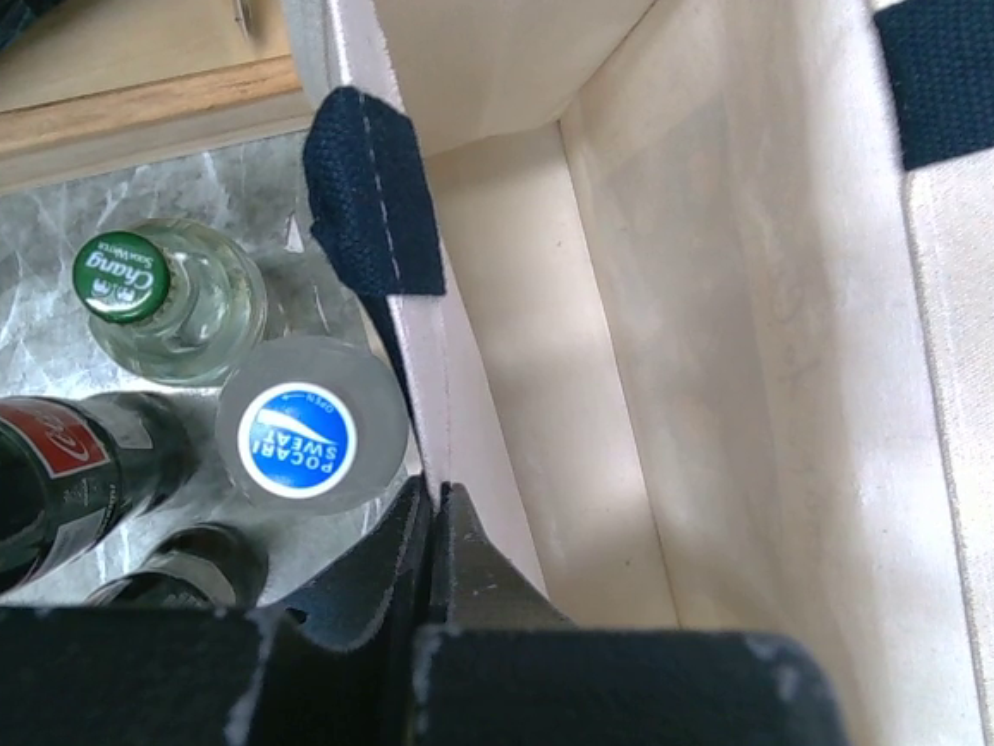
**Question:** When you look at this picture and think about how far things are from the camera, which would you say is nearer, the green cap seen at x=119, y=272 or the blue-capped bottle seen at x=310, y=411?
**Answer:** The blue-capped bottle.

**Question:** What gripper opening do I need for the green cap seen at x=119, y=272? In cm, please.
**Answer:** 2.7cm.

